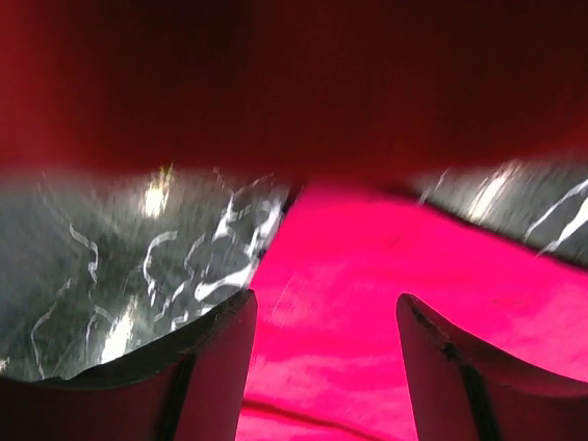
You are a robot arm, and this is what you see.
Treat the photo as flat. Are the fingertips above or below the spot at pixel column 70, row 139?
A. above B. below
B. below
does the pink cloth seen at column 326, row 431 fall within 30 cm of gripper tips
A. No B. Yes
B. Yes
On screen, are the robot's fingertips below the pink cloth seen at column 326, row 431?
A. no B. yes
A. no
